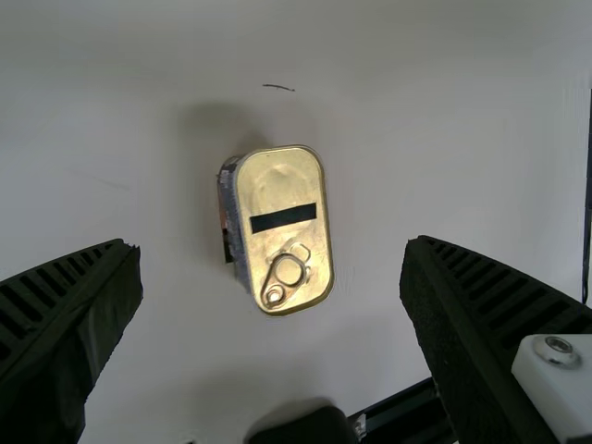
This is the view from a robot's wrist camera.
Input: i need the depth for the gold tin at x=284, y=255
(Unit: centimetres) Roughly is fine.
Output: The gold tin at x=284, y=255 sits about 21 cm away.
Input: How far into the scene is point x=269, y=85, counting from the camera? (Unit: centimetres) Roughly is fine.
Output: About 24 cm from the camera.
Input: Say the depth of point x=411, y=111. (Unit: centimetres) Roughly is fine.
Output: I'd estimate 30 cm.
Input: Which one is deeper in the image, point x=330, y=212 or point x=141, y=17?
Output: The more distant is point x=330, y=212.
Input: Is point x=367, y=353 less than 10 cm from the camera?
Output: no
